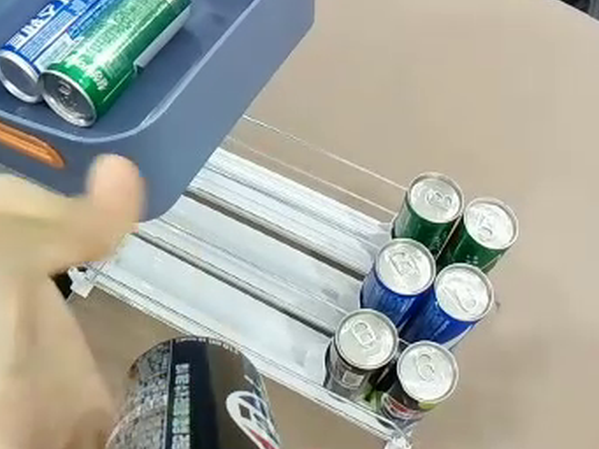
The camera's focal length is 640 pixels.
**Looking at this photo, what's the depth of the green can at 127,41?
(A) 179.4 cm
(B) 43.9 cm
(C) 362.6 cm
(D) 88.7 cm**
B

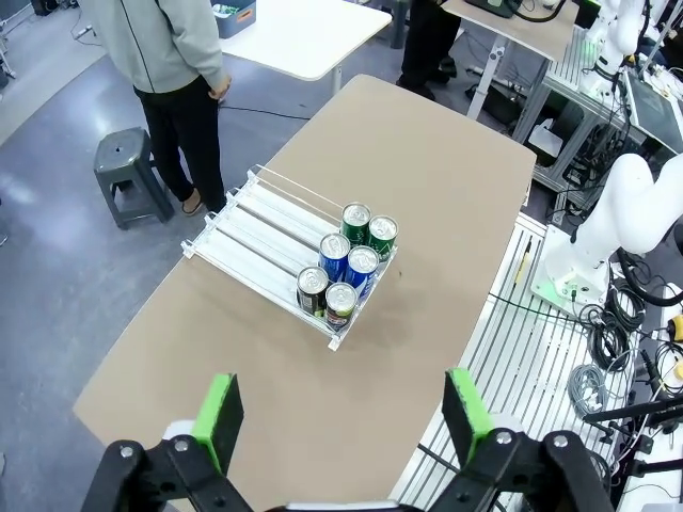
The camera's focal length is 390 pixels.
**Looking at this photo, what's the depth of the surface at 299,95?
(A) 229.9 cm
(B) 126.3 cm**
A

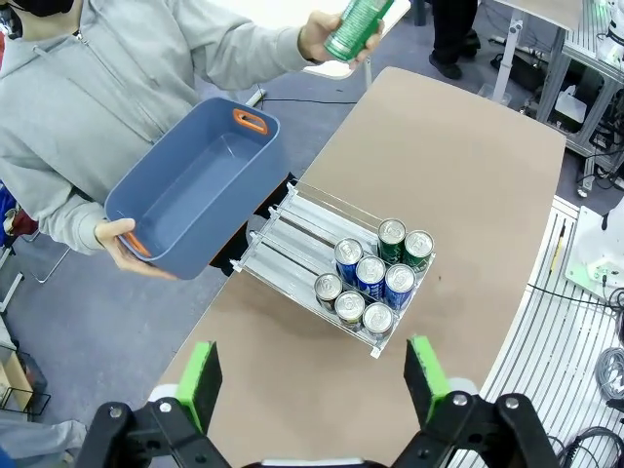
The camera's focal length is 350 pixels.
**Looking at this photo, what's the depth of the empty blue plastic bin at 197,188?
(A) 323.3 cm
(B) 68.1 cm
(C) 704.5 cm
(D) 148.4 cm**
B

